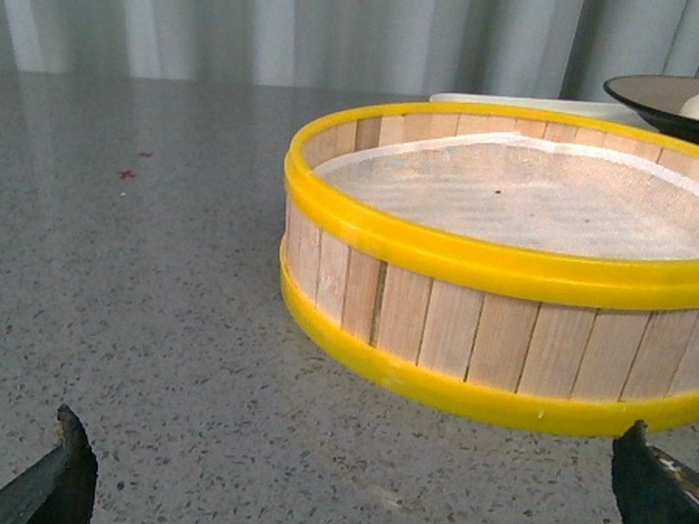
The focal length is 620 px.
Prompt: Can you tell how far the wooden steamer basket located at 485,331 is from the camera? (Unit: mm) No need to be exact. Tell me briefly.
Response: 208 mm or so.

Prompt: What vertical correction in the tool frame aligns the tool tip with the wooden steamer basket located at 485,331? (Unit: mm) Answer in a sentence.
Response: The gripper should go 36 mm down.

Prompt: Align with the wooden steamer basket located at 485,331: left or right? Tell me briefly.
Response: Hmm, right.

